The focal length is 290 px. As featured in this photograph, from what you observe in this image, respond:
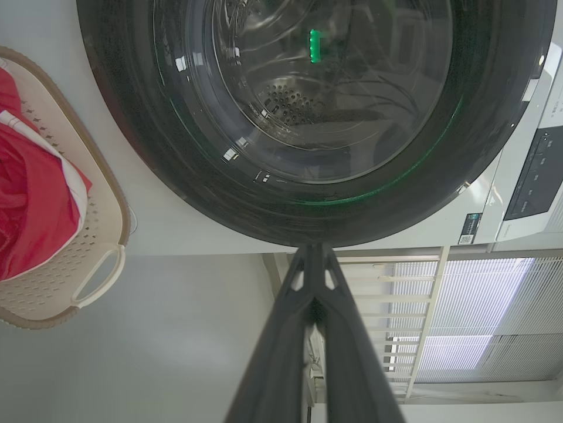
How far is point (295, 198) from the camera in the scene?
39.6 cm

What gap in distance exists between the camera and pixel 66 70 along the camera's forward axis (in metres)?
0.37

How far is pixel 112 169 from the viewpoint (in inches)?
17.79

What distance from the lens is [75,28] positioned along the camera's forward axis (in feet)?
1.10

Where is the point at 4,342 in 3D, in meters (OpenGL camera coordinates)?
(-0.386, -0.182, -0.420)

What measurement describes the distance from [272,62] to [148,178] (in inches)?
9.93

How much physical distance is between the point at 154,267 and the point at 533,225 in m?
0.83

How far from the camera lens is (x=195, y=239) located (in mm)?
522

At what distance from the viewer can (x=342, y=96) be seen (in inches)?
14.31

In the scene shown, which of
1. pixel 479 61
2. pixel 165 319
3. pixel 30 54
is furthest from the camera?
pixel 165 319

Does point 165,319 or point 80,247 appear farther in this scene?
point 165,319

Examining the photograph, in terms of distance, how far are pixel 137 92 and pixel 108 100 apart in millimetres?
38

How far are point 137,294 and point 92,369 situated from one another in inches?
6.76

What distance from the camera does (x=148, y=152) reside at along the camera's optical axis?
1.219ft

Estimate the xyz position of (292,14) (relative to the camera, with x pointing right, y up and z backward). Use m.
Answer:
(0.013, 0.235, -0.332)

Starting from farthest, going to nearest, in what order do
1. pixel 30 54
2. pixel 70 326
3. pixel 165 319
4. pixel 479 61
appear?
1. pixel 165 319
2. pixel 70 326
3. pixel 30 54
4. pixel 479 61

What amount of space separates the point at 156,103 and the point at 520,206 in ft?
1.75

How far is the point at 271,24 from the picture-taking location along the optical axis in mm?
343

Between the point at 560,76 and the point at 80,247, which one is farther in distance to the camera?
the point at 80,247

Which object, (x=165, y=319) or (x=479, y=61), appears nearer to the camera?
(x=479, y=61)

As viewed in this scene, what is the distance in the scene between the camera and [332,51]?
0.34 m

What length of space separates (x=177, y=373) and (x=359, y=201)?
0.76 meters

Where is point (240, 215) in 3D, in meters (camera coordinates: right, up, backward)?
(-0.056, -0.006, -0.408)
